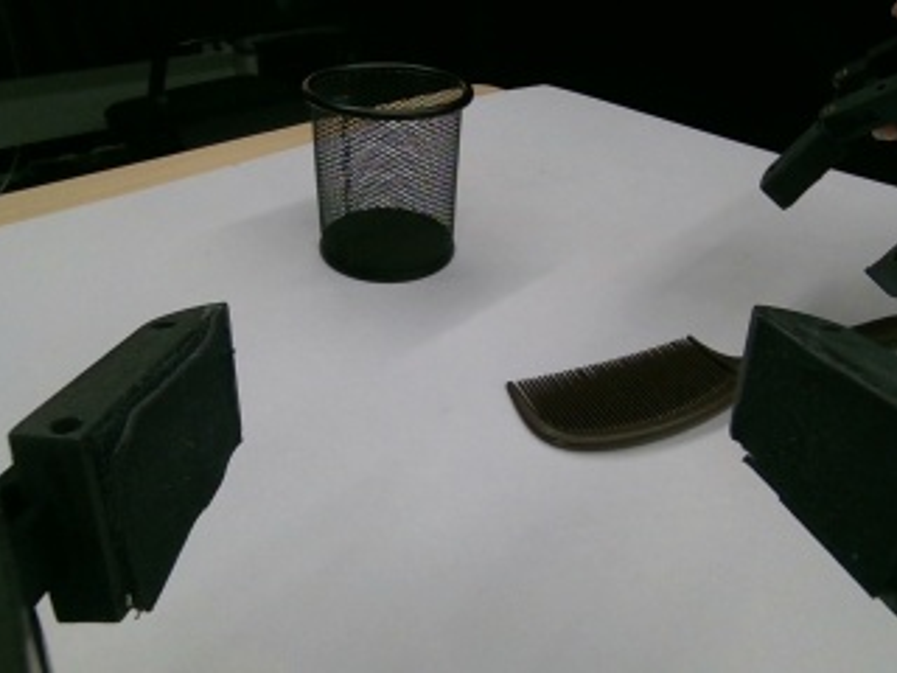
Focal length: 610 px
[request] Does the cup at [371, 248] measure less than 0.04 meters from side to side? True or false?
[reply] false
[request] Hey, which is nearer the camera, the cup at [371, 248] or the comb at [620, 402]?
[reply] the comb
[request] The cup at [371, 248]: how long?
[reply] 12.8 centimeters
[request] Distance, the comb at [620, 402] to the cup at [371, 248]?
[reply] 15.8 centimeters
